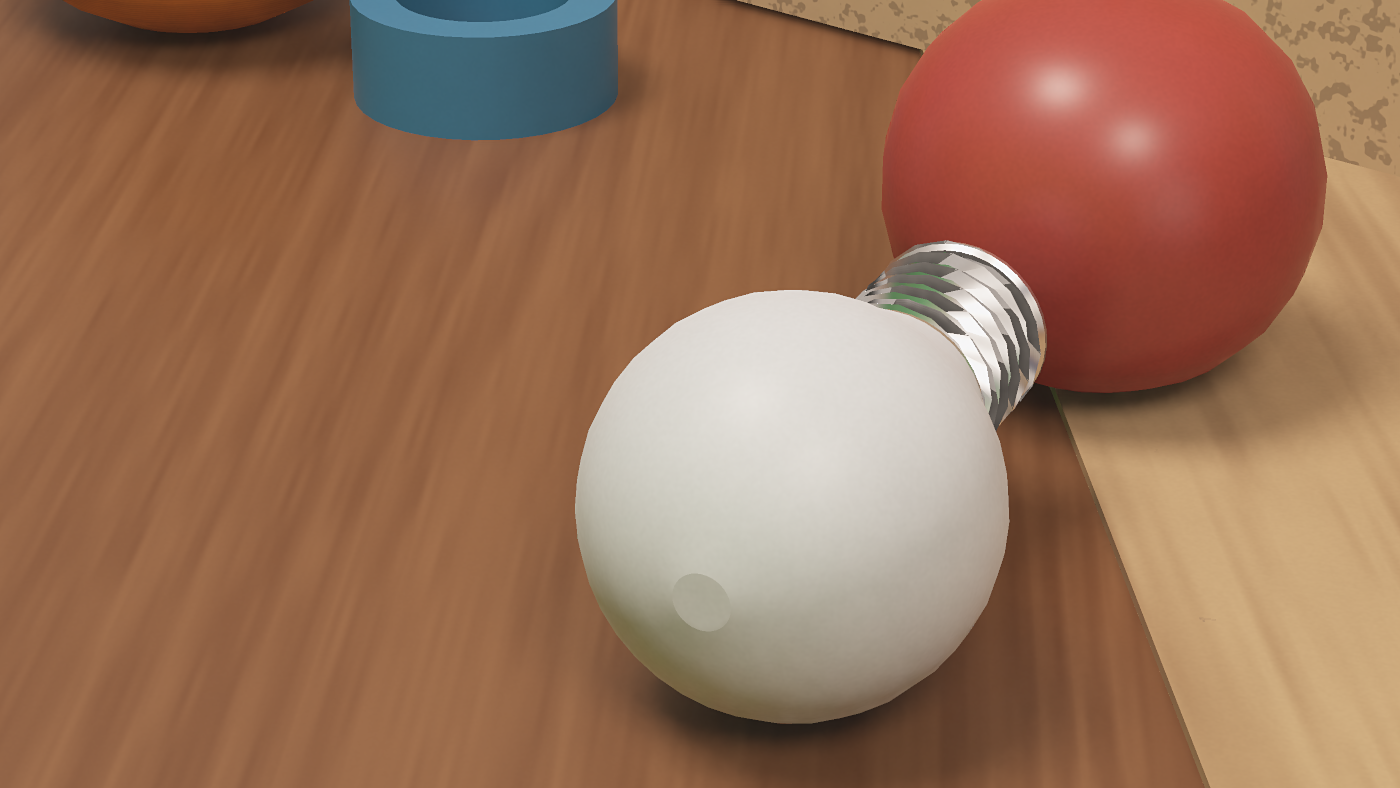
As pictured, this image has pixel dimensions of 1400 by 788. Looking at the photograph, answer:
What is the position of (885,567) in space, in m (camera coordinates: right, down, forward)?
(0.021, 0.020, 0.372)

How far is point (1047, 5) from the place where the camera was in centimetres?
45.9

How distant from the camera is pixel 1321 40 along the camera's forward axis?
21.89 inches

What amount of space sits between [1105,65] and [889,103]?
144 mm

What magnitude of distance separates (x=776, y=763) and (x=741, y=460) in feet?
0.14

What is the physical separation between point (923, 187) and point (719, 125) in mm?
126

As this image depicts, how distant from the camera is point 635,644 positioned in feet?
1.27

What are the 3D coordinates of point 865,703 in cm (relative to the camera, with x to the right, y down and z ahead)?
(2.0, 3.7, 38.6)

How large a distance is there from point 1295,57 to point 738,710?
22.0 centimetres

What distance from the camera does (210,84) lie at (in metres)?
0.60

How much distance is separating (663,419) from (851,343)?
2.4 centimetres

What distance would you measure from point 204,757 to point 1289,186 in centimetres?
17.0

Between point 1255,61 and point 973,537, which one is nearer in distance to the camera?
point 973,537

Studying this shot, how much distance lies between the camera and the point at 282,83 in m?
0.60

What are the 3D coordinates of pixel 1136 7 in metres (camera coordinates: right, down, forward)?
(0.061, -0.054, 0.457)

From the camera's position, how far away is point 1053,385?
18.44 inches

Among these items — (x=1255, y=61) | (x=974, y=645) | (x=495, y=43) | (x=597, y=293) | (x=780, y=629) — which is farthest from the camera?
(x=495, y=43)

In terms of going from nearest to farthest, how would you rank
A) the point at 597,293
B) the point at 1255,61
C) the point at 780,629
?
the point at 780,629 < the point at 1255,61 < the point at 597,293

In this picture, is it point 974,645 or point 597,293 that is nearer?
point 974,645

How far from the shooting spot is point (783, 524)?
0.37 metres

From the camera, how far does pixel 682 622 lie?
377mm

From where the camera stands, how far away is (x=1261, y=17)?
562 millimetres
